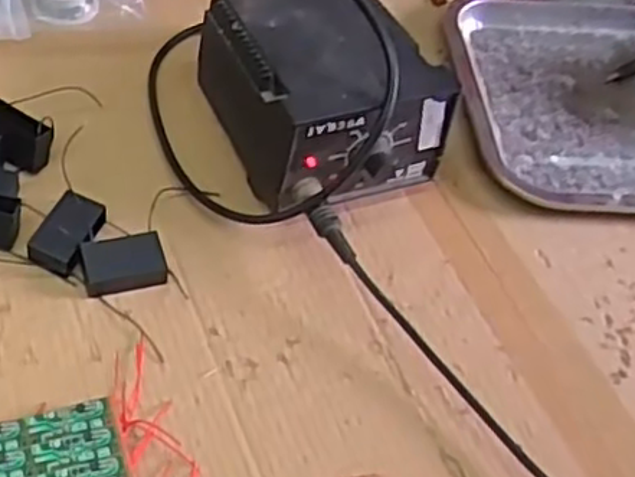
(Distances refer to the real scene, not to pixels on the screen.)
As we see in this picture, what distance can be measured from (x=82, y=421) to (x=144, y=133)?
0.21 metres

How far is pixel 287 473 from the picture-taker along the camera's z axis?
465mm

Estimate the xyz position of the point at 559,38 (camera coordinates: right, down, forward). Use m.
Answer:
(0.181, -0.159, 0.713)

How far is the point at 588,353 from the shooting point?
0.55 metres

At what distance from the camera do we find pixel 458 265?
1.865 feet

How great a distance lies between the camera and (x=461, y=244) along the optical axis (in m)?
0.58

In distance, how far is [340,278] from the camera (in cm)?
53.9

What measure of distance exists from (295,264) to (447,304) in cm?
9.2

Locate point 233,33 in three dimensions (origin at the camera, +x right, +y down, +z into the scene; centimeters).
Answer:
(-5.5, -13.1, 54.2)

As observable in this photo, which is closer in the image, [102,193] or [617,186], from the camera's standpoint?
[102,193]

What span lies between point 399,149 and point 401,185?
0.03 m

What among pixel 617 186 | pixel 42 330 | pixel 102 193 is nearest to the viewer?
pixel 42 330

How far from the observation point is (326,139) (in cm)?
51.4

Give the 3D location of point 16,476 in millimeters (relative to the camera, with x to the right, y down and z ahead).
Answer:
(-152, 120, 418)

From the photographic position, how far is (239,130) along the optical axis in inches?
22.09

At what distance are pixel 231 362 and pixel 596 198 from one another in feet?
0.86

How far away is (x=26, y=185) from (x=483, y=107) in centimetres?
32.1

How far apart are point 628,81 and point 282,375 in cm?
36.5

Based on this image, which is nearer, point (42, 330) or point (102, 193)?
point (42, 330)

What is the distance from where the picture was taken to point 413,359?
1.692 feet

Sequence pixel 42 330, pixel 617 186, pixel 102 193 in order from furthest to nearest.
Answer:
pixel 617 186, pixel 102 193, pixel 42 330

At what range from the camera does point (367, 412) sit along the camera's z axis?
496 millimetres
